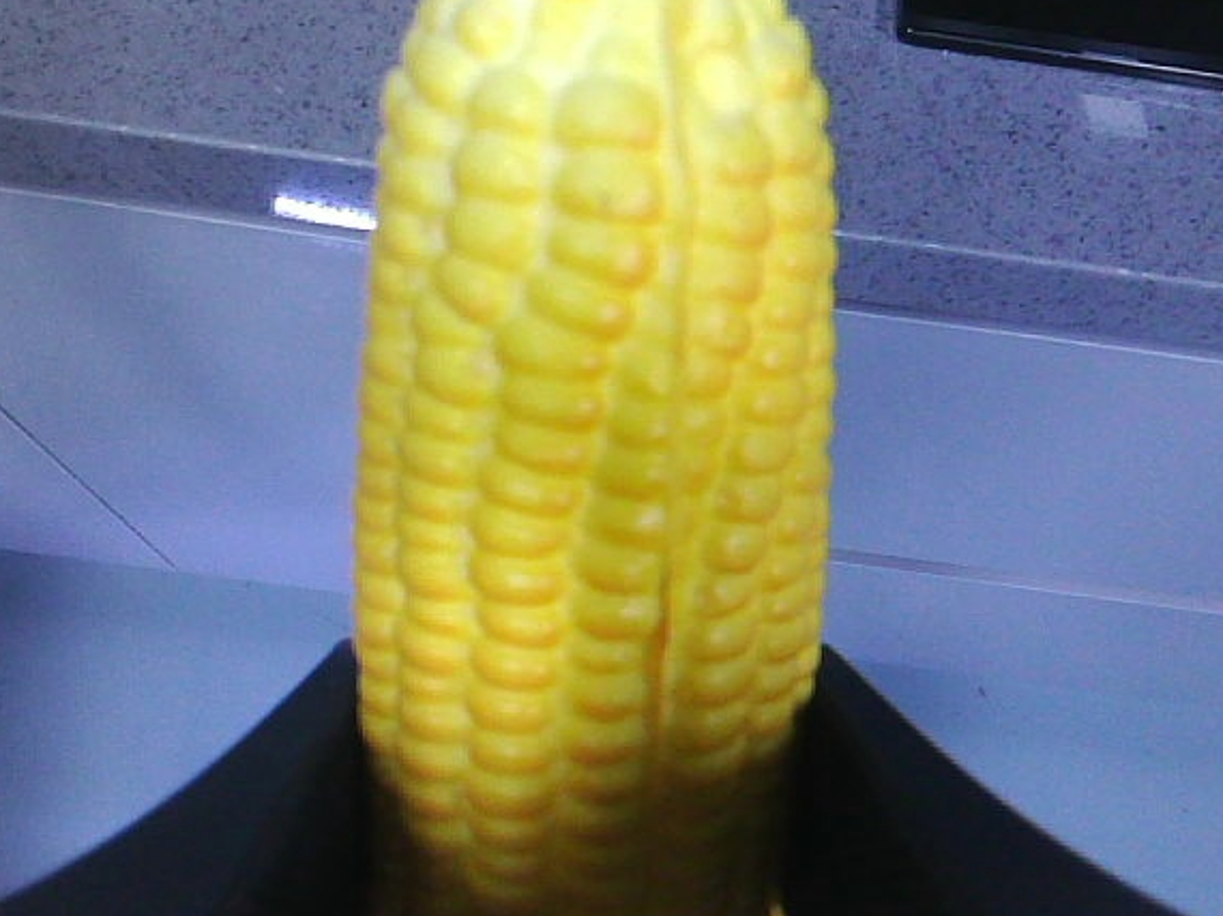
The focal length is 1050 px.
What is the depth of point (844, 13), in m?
0.40
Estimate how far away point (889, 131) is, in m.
0.38
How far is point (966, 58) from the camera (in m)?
0.40
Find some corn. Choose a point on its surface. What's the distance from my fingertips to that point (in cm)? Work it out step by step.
Where the fingertips would meet: pixel (593, 717), depth: about 12.0 cm
Corn: pixel (597, 382), depth: about 8.3 cm
Ahead = object depth - fingertip depth = 8.3 - 12.0 = -3.7 cm
Right of the fingertips: about 0.0 cm
Down from the fingertips: about -3.6 cm
Straight-line distance = sqrt(ahead^2 + right^2 + down^2) = sqrt((-3.7)^2 + 0.0^2 + (-3.6)^2) = 5.2 cm
